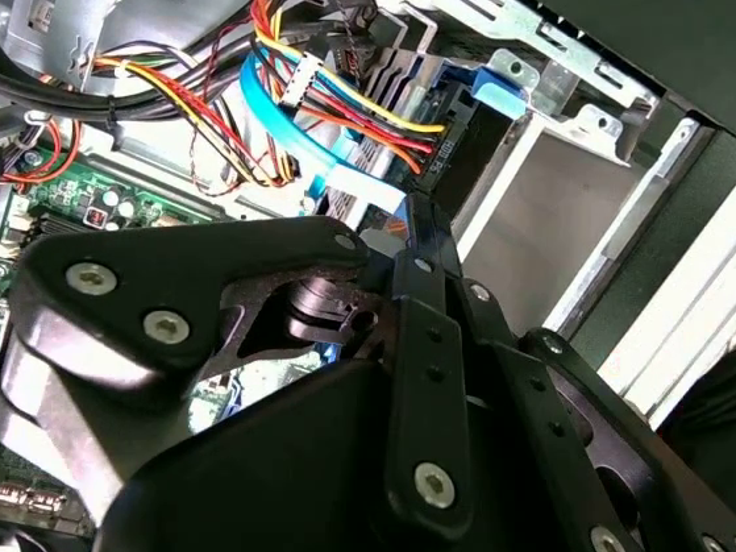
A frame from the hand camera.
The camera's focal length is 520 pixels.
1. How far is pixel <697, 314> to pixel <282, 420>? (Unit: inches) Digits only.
17.1
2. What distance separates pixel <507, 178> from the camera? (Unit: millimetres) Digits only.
176
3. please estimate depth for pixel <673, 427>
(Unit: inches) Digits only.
18.5
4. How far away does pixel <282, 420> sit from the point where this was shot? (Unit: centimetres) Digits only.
7.4
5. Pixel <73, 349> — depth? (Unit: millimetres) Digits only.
69
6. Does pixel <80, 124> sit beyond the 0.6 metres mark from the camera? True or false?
False.
